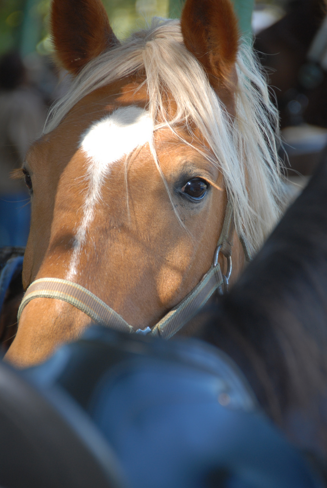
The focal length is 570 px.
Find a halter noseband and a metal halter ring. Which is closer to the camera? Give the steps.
Halter noseband: pixel (168, 319), depth ≈ 64.8 cm
Metal halter ring: pixel (228, 262), depth ≈ 72.2 cm
Depths: 64.8 < 72.2
Closer: halter noseband
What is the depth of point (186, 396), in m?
0.370
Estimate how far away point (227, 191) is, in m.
0.725
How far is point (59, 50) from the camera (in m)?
0.826
